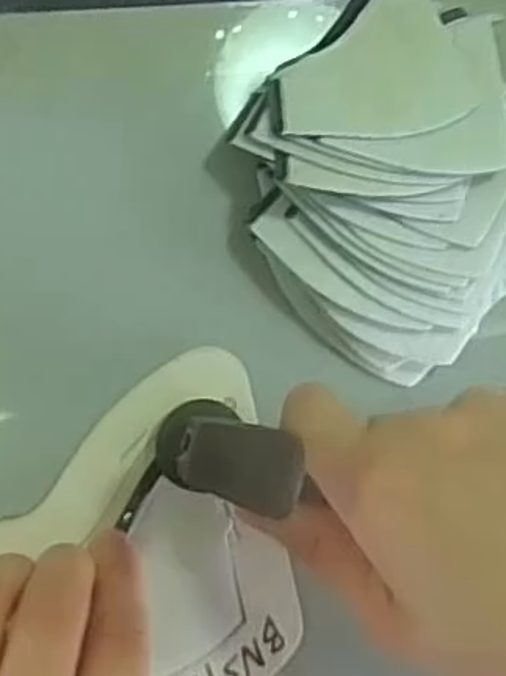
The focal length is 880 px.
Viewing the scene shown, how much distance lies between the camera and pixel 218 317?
0.30 m

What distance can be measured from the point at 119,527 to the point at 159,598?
2.7 centimetres

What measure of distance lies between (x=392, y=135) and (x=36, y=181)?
0.12 m

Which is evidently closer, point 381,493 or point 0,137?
point 381,493

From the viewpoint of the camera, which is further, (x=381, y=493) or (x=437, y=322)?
(x=437, y=322)

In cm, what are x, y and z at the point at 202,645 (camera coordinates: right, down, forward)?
(-1.7, 10.2, 29.7)

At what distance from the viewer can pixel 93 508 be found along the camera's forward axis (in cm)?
28.9

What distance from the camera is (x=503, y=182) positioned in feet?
1.04

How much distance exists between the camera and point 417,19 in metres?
0.32

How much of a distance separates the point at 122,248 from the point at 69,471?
0.08 meters

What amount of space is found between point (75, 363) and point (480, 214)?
14.7 centimetres

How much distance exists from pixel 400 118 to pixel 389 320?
6.7 centimetres

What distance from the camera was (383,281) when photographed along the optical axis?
30.1 centimetres

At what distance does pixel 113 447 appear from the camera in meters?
0.29

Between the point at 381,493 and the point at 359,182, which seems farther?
the point at 359,182

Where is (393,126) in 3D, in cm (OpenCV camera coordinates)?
(4.6, -6.9, 29.0)

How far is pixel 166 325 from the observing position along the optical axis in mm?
299

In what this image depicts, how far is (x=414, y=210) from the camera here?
29.7 centimetres

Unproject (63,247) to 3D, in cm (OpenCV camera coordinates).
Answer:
(-6.4, -3.1, 29.1)

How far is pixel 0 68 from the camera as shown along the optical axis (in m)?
0.29

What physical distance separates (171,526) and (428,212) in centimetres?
13.5
